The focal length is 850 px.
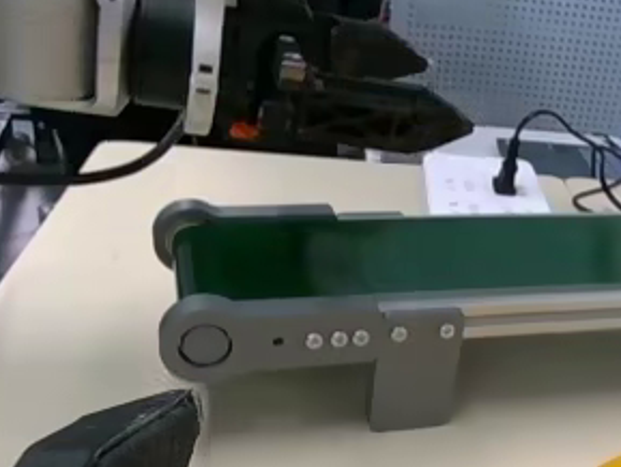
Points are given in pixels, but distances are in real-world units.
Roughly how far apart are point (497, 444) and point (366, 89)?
0.181m

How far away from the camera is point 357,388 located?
0.436 metres

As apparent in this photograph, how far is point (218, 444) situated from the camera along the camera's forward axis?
395 millimetres

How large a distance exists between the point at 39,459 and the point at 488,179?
63.5 centimetres

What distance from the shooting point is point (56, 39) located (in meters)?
0.343

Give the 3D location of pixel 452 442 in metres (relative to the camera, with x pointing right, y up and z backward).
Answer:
(0.069, -0.101, -0.400)

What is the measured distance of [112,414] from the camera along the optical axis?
8.9cm

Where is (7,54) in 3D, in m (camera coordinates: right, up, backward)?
(-0.112, 0.066, -0.341)

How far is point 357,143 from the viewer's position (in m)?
0.362

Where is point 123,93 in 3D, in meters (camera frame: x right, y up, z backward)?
(-0.074, 0.055, -0.361)

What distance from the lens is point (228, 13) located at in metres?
0.345

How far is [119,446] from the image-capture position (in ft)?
0.264

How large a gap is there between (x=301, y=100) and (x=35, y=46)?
0.334 ft

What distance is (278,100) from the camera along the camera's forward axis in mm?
353

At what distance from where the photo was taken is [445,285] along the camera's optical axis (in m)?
0.401

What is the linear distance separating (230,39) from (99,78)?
0.054 meters
